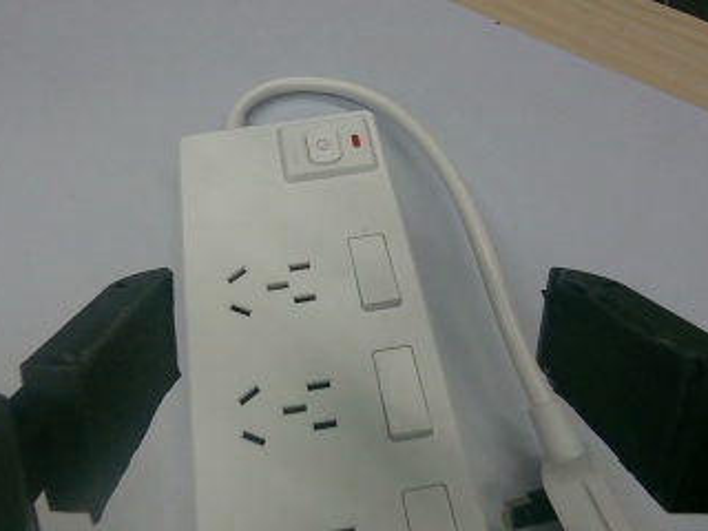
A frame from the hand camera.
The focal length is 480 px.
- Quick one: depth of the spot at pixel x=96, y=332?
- 7.1 cm
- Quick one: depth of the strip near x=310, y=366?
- 16.0 cm
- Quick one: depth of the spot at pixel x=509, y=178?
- 22.7 cm
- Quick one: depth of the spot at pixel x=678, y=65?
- 26.5 cm
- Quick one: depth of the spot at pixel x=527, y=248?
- 21.2 cm
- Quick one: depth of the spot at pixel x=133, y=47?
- 25.6 cm
